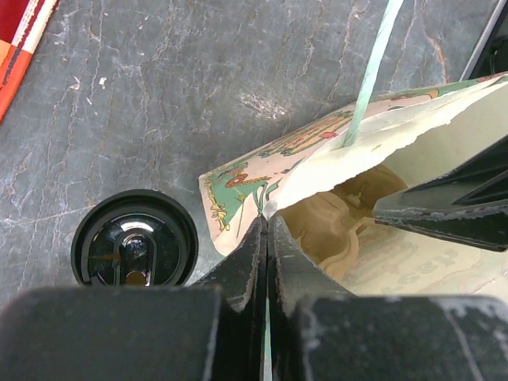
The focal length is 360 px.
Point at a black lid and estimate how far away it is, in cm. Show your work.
Pixel: (135, 240)
Edges: (74, 237), (196, 237)
Size in pixels = 196 - 74 = 122 px
Physical size ~ 8.6 cm
Depth = focal length * physical size / size in pixels = 360 * 8.6 / 122 = 25.4 cm
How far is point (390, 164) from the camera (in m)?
0.396
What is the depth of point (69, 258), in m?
0.360
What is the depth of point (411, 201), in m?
0.125
